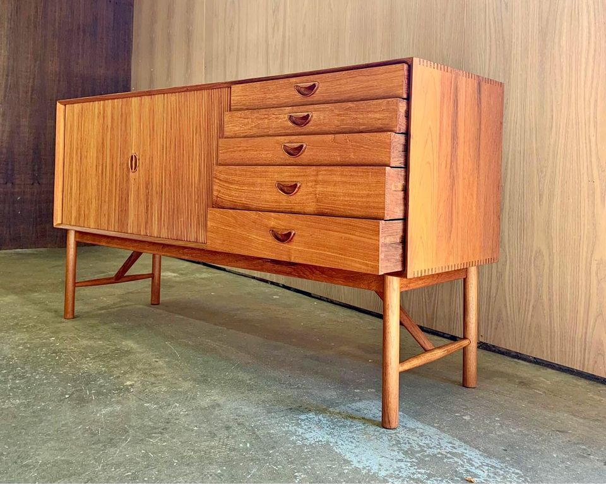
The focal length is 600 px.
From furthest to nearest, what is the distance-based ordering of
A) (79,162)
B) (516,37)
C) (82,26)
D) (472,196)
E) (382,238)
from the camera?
1. (82,26)
2. (79,162)
3. (516,37)
4. (472,196)
5. (382,238)

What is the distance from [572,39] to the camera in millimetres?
1843

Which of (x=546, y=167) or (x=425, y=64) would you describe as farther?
(x=546, y=167)

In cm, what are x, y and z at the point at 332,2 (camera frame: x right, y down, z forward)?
(14, -111, 279)

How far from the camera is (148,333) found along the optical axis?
7.38ft

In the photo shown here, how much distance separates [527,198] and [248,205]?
943 millimetres

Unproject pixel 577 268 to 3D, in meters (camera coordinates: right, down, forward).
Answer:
(0.85, 0.08, 1.86)

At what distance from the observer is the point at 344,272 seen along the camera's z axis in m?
1.54

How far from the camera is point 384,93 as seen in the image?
142 cm

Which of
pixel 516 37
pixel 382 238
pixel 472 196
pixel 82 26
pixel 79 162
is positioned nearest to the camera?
pixel 382 238

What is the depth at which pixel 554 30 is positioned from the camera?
1888 millimetres

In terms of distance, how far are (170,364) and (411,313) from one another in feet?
3.34

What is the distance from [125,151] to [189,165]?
38cm

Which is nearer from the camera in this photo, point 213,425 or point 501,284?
point 213,425

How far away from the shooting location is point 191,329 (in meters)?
2.32

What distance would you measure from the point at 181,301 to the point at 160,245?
82 centimetres

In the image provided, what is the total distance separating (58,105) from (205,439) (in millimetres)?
1718

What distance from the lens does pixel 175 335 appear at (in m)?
2.24

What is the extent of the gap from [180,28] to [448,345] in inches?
132

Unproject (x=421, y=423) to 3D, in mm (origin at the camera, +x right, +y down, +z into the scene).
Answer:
(291, 445, 1482)

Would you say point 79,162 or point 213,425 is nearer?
point 213,425

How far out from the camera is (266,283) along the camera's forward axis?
11.1 ft

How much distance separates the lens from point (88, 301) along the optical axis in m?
2.78
